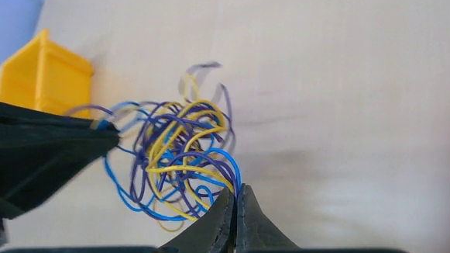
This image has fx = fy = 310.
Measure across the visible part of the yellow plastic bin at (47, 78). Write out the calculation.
Actual size ≈ 12.8 cm
Edge pixels: (5, 62), (90, 80)
Size in the image = √((90 - 5)² + (80 - 62)²) = 87 px
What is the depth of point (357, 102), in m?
0.26
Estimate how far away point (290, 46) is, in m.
0.31
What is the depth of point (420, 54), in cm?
24.1
